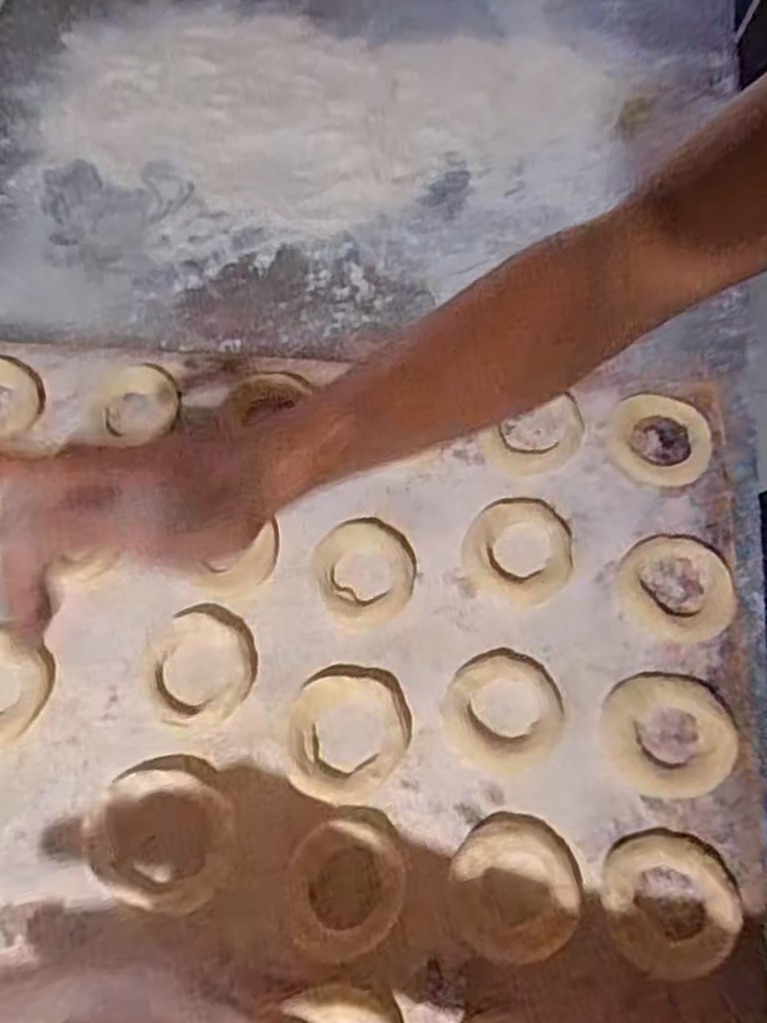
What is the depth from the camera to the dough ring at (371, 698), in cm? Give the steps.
Opposite edges: (348, 665), (348, 801)
True size parallel to the image plane ≈ 7.2 cm
Size in the image = 801 - 665 = 136 px
Focal length ≈ 800 px
Distance = focal length × true size / size in the image = 800 × 7.2 / 136 = 42.4 cm
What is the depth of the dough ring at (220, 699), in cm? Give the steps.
Opposite edges: (204, 604), (204, 722)
True size parallel to the image plane ≈ 6.4 cm
Size in the image = 722 - 604 = 118 px
Distance = focal length × true size / size in the image = 800 × 6.4 / 118 = 43.4 cm
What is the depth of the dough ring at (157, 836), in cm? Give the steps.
Opposite edges: (166, 756), (166, 914)
True size parallel to the image plane ≈ 7.9 cm
Size in the image = 914 - 756 = 158 px
Distance = focal length × true size / size in the image = 800 × 7.9 / 158 = 40.0 cm
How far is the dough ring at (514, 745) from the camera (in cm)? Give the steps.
Opposite edges: (503, 649), (503, 773)
True size parallel to the image plane ≈ 6.6 cm
Size in the image = 773 - 649 = 124 px
Distance = focal length × true size / size in the image = 800 × 6.6 / 124 = 42.6 cm
